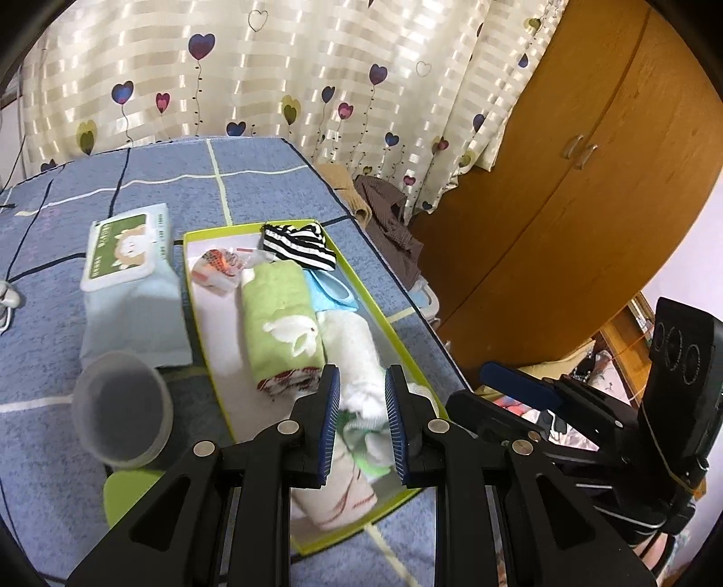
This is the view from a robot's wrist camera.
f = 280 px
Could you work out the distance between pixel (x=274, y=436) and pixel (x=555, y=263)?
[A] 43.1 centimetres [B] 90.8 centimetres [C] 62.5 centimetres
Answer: B
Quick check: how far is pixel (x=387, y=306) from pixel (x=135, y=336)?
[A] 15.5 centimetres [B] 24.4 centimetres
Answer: B
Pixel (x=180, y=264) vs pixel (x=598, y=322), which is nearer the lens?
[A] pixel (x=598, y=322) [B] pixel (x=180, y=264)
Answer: B
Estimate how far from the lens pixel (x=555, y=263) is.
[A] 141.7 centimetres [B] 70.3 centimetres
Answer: B
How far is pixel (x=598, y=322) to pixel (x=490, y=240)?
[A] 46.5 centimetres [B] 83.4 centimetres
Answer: A
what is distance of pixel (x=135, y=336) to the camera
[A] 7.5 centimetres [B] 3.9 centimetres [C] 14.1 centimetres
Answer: C
